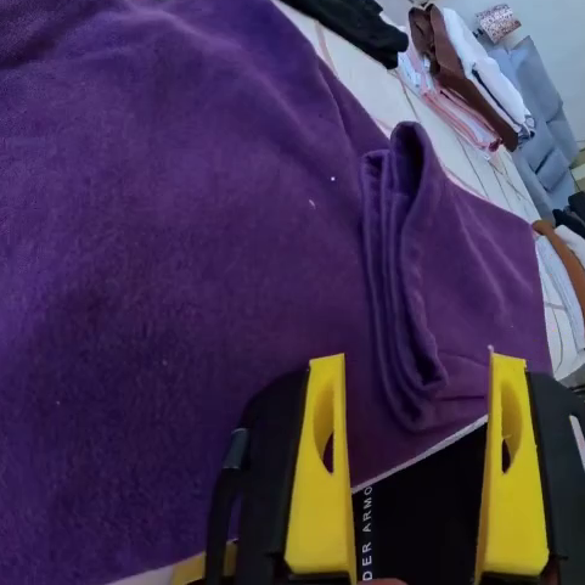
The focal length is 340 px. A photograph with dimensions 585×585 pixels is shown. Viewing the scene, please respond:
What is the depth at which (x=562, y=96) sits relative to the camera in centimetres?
271.8

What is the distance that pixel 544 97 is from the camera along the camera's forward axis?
2512mm

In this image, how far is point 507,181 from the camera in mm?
964

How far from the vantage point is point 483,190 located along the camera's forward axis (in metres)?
0.673

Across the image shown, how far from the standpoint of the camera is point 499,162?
98.6 cm

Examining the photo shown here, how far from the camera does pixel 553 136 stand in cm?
296.4

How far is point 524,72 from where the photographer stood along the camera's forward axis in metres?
2.246

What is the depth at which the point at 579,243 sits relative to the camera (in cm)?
80.1
